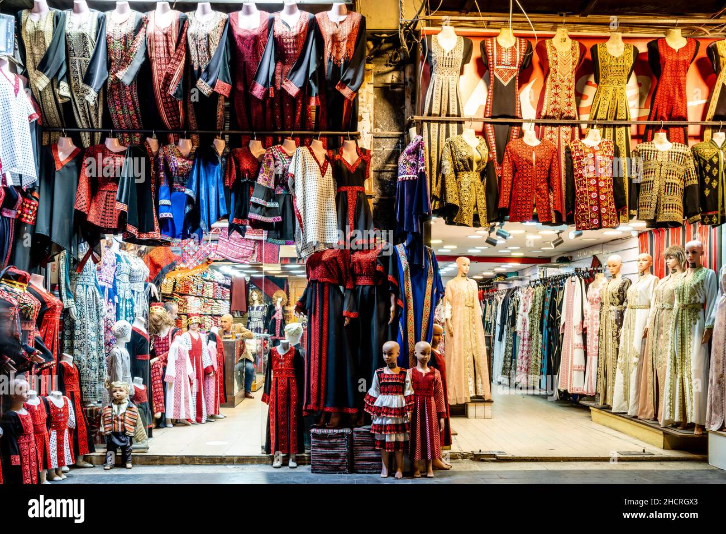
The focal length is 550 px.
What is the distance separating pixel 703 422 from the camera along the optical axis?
4.98 m

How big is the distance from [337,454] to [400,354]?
3.09 ft

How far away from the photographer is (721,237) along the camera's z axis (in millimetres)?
5359

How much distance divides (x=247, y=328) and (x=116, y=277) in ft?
4.65

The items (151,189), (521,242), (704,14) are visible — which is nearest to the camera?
(151,189)

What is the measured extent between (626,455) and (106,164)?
501 centimetres

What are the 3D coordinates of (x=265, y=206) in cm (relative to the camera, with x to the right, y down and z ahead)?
(-77, -47, 436)

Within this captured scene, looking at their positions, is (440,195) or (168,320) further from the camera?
(168,320)

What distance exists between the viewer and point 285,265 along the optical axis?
5121 mm

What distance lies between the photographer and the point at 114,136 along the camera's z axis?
14.6ft

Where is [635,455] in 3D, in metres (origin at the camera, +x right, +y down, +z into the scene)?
(2.40, 1.66, 4.89)

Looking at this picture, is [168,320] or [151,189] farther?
[168,320]

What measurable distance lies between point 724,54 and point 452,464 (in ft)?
13.6

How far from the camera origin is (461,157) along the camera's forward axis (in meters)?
4.53

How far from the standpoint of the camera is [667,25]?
533 centimetres

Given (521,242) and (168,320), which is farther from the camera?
(521,242)

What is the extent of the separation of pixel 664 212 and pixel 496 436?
264 cm

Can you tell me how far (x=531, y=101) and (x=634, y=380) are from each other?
10.3 feet

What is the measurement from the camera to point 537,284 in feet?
26.2

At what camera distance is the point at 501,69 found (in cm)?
471

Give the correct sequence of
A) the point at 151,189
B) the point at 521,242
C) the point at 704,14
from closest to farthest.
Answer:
the point at 151,189 → the point at 704,14 → the point at 521,242

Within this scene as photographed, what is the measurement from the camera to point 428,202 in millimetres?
4324
